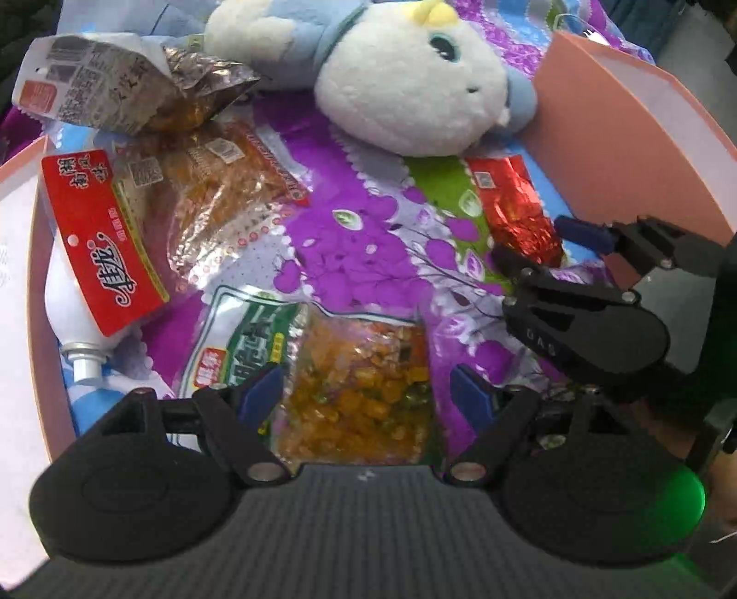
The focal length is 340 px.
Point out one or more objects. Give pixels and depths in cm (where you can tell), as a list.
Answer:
- red-labelled snack bag [184,194]: 19.0 cm
- red foil packet [511,203]: 24.3 cm
- pink box lid [32,258]
- crumpled grey bag [106,88]: 12.6 cm
- white bottle [69,300]

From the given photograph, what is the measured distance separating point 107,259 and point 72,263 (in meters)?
0.022

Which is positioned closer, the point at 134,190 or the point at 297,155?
the point at 134,190

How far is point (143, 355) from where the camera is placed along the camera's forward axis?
0.535 ft

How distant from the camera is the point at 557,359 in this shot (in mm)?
137

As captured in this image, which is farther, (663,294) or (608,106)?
(608,106)

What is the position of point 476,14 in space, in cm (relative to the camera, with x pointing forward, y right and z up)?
(39.6, 17.2, 43.6)

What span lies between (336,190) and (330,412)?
0.142m

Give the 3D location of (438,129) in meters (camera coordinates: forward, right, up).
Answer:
(0.193, 0.043, 0.099)

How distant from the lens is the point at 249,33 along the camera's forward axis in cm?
16.6

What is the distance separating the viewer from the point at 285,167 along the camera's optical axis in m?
0.224

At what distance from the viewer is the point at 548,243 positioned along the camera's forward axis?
233mm

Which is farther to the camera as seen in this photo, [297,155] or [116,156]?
[297,155]

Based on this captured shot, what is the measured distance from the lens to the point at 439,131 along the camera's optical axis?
0.640 feet

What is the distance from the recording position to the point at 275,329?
0.589ft

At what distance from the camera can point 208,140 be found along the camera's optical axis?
0.678 feet

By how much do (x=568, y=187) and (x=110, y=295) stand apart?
0.330m

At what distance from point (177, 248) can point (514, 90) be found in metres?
0.264
